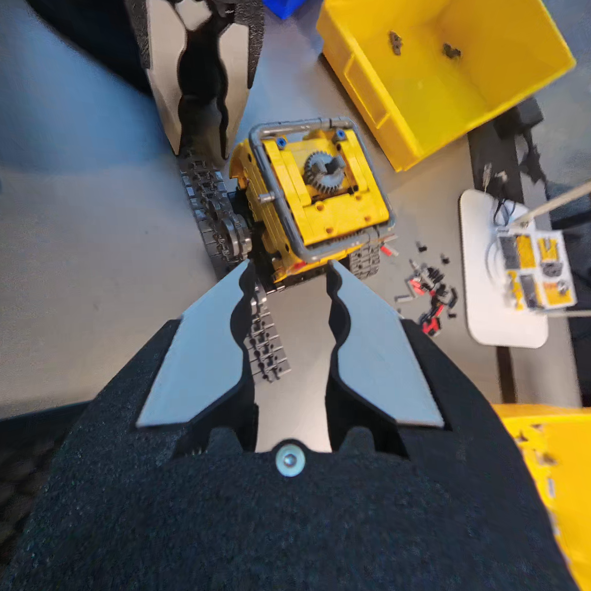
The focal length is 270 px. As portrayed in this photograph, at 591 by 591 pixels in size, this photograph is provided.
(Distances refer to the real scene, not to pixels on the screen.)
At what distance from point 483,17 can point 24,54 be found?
1.917 ft

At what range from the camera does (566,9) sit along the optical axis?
2307 mm

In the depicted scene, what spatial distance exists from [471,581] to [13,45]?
0.42 metres

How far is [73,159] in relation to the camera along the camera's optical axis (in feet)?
0.75

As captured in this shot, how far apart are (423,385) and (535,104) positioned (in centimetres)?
64.1

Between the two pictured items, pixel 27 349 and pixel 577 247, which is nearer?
pixel 27 349

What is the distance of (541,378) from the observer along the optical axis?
15.81 inches

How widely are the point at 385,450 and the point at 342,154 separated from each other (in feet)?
0.60

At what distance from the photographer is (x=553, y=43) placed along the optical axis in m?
0.36

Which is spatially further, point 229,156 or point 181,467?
point 229,156

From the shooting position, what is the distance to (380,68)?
37.0cm

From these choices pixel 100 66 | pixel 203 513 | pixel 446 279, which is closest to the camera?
pixel 203 513

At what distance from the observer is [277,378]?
26.3cm

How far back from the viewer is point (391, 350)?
82 mm

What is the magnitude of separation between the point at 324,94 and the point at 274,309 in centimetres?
28.6

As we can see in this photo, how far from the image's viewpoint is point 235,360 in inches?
3.05

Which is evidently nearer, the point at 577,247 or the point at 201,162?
the point at 201,162

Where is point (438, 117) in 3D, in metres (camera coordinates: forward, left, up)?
(0.398, -0.217, 0.271)

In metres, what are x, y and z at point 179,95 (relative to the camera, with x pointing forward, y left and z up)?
(0.213, 0.095, 0.165)

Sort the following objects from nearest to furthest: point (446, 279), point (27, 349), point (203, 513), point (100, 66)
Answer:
1. point (203, 513)
2. point (27, 349)
3. point (100, 66)
4. point (446, 279)

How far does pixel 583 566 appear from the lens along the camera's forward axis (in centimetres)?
33.6

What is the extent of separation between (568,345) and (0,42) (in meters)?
0.79

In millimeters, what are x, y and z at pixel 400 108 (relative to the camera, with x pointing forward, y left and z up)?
(374, -151, 268)
